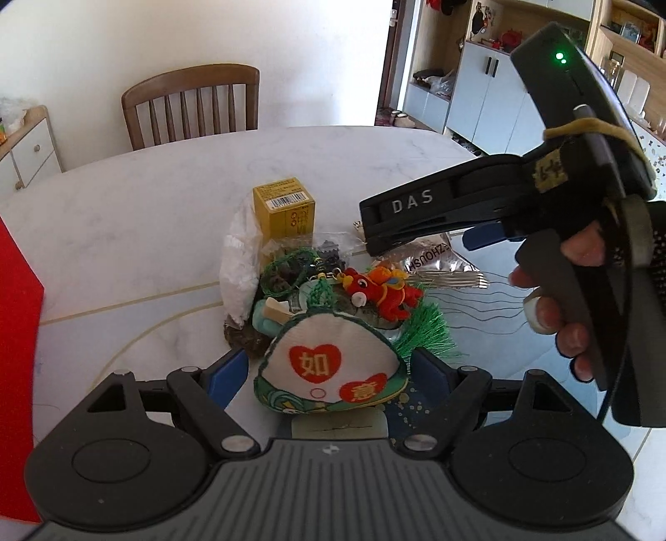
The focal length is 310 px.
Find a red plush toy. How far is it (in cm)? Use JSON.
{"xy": [389, 294], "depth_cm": 18.6}
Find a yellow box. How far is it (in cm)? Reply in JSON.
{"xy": [283, 205], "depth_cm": 18.2}
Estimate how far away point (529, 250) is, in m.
0.127
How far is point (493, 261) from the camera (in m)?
0.275
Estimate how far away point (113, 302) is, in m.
0.203
